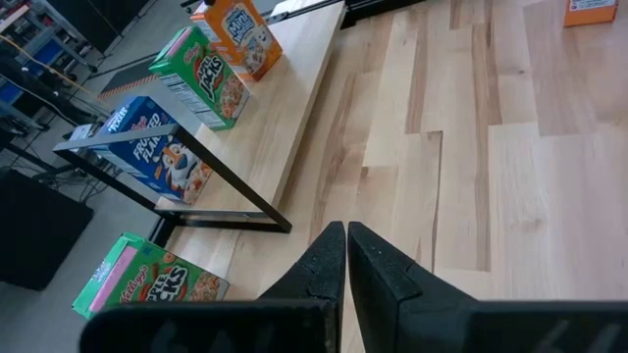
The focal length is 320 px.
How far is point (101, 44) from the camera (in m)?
4.436
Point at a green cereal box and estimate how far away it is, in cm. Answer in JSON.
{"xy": [190, 68], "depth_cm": 39.3}
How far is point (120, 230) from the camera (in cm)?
207.7
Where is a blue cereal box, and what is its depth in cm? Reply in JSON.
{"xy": [153, 158], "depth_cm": 34.7}
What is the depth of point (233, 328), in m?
0.036
